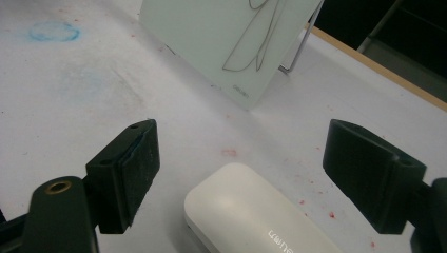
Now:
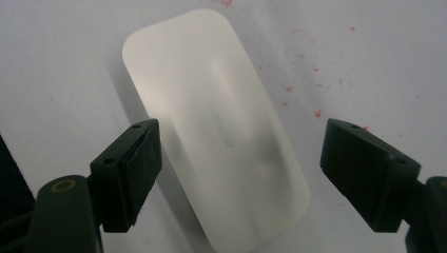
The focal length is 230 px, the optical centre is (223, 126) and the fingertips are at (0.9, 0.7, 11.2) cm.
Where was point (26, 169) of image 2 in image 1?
out of view
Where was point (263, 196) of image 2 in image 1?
out of view
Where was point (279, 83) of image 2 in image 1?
[294, 200]
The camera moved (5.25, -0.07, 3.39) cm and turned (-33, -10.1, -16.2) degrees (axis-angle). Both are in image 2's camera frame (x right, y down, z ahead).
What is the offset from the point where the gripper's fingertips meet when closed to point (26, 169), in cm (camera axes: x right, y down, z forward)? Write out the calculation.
Match in image 1: out of view, so can't triangulate
Depth: about 12.3 cm
Right of the camera = (x - centre x) * depth / focal length = (26 - 223) * 12.3 / 230 = -10.5 cm
Down from the camera = (y - centre y) * depth / focal length = (169 - 126) * 12.3 / 230 = 2.3 cm
From the fingertips = (right, down, depth) - fingertips = (-10.5, 2.3, 12.3) - (0.9, 0.7, 11.2) = (-11.4, 1.6, 1.1) cm
Is that point where the fingertips would close? no
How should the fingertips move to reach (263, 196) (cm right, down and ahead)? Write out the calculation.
Match in image 1: out of view, so can't triangulate
Depth: about 11.9 cm
Right of the camera = (x - centre x) * depth / focal length = (263 - 223) * 11.9 / 230 = 2.1 cm
Down from the camera = (y - centre y) * depth / focal length = (196 - 126) * 11.9 / 230 = 3.6 cm
From the fingertips = (right, down, depth) - fingertips = (2.1, 3.6, 11.9) - (0.9, 0.7, 11.2) = (1.2, 2.9, 0.7) cm
Is that point where the fingertips would close? no
